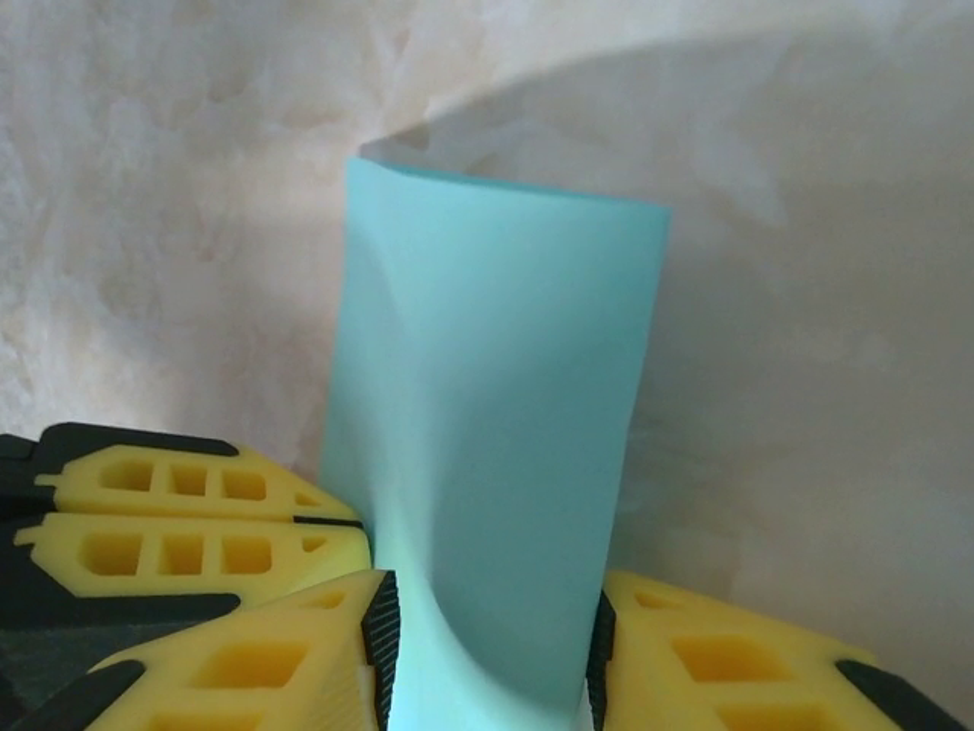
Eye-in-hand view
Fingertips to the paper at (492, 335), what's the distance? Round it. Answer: about 4 cm
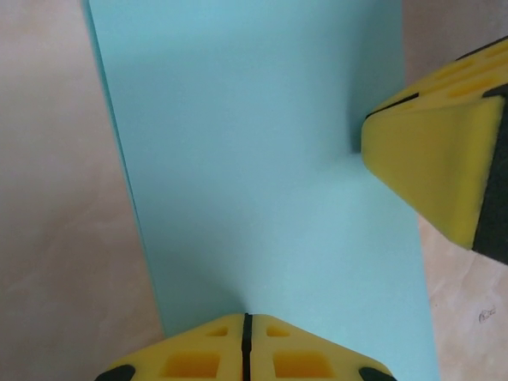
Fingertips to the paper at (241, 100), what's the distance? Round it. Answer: about 6 cm
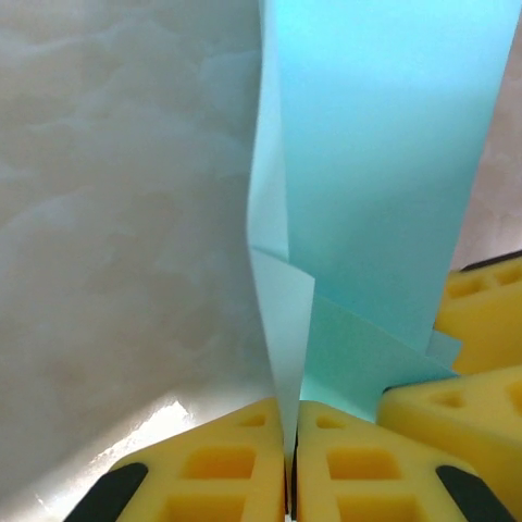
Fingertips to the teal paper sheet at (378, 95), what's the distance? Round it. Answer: about 7 cm
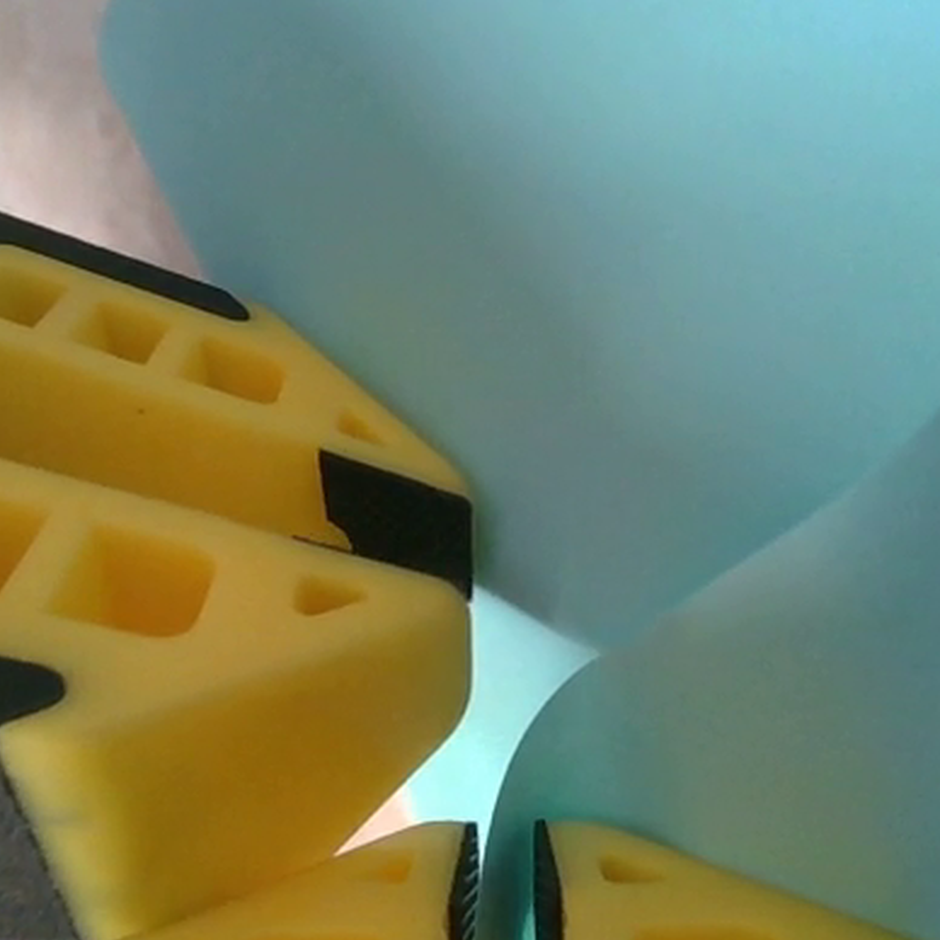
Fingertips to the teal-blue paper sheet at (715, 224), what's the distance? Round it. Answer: about 6 cm
